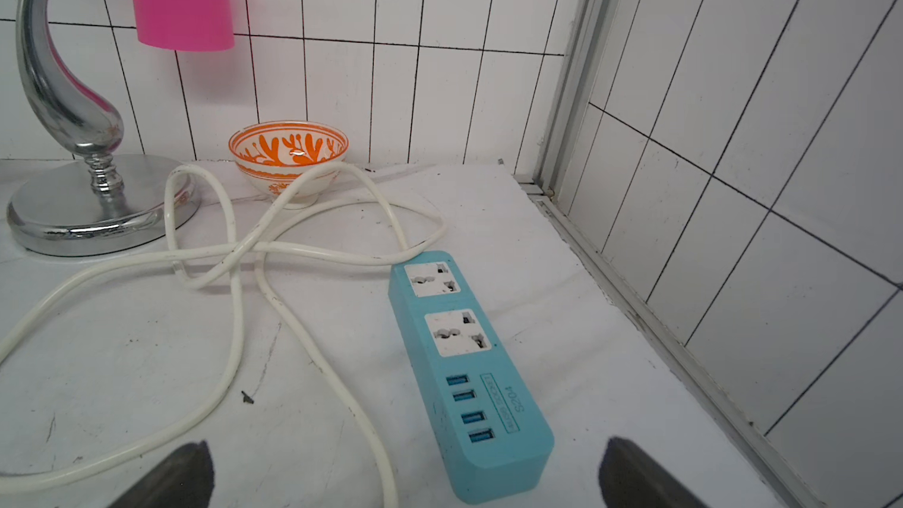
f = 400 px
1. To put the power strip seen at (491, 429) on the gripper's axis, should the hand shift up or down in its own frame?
Down
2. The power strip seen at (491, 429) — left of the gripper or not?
No
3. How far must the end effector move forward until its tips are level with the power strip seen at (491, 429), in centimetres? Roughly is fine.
8 centimetres
